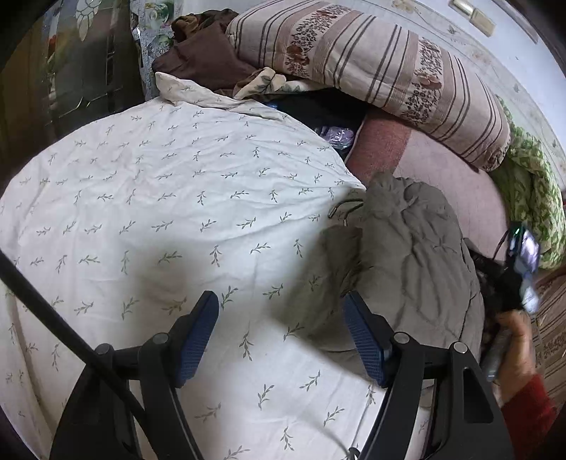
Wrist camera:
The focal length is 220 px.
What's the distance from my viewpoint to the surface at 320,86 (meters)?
0.452 m

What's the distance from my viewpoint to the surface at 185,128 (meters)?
0.372 m

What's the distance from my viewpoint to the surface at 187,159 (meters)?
0.328 m

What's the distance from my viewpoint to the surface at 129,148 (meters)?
0.304 m

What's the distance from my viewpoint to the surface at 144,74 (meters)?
0.520 m

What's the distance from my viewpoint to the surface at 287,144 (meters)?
0.420 m

